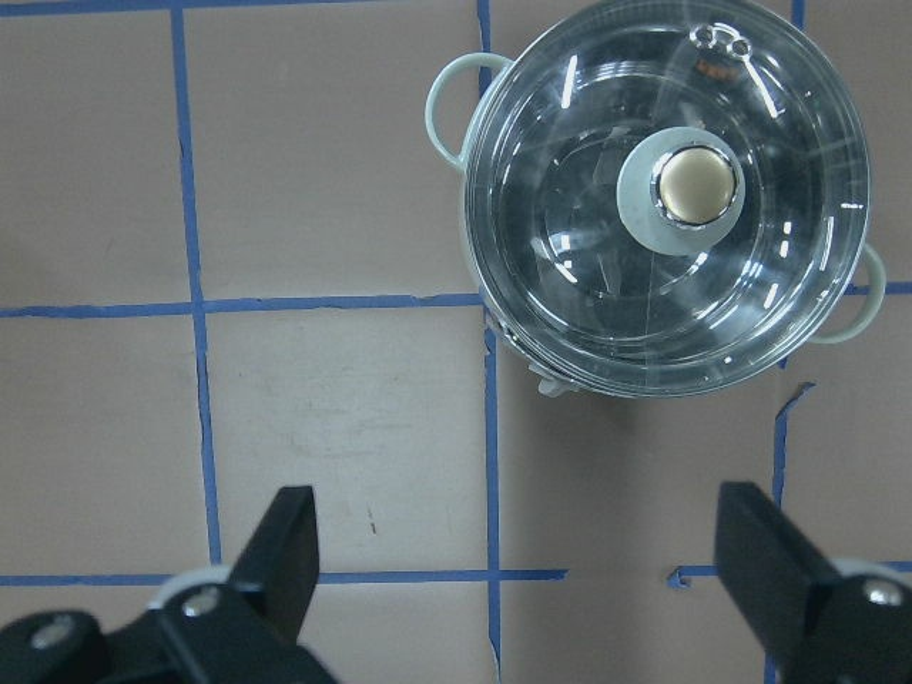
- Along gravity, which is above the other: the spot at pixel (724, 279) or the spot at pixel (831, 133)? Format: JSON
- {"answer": "spot at pixel (831, 133)"}
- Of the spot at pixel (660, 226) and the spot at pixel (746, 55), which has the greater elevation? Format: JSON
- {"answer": "spot at pixel (660, 226)"}
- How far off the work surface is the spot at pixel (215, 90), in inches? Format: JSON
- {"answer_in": 0.0}
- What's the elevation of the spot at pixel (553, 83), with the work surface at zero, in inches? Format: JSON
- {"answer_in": 4.6}
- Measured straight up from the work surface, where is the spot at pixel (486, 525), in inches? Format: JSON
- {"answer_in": 0.0}
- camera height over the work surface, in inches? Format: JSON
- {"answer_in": 21.3}
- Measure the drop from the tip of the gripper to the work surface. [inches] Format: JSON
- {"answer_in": 15.2}
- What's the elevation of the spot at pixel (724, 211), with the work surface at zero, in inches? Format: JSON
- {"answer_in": 7.6}
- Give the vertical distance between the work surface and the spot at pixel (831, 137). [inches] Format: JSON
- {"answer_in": 5.3}
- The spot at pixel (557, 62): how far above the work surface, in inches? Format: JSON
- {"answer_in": 4.9}
